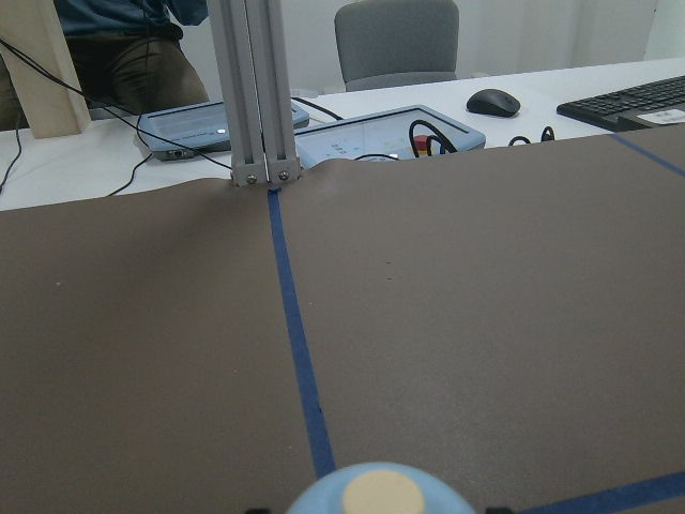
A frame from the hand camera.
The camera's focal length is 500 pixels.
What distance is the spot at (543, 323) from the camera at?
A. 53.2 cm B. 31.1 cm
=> B. 31.1 cm
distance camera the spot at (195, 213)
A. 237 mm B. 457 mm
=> B. 457 mm
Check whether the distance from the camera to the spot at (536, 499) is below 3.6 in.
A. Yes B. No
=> B. No
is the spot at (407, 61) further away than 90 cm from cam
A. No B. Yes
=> B. Yes
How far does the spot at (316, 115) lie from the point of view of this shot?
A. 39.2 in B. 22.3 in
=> A. 39.2 in
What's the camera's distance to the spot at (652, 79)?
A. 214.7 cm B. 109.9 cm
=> B. 109.9 cm
